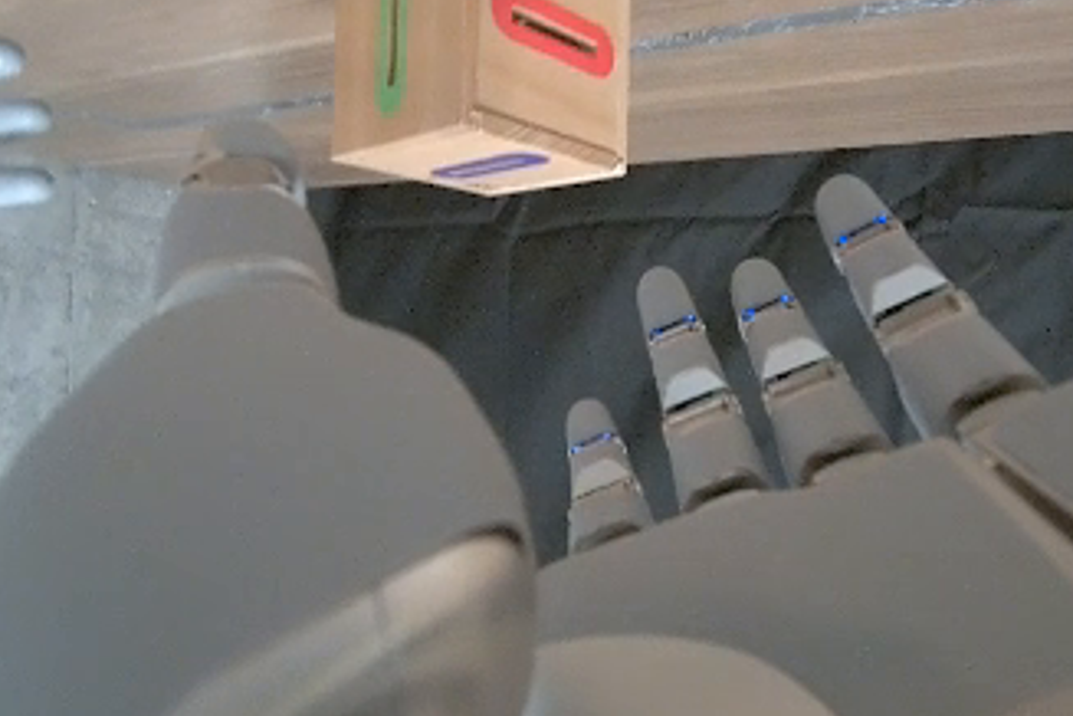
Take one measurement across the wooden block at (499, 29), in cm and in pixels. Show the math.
Physical size ~ 12.1 cm
Opposite edges: (335, 26), (627, 33)
Size in the image = sqrt((627 - 335)**2 + (33 - 26)**2) = 292 px
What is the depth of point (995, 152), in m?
0.567
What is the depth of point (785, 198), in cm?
63.5
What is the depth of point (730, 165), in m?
0.653
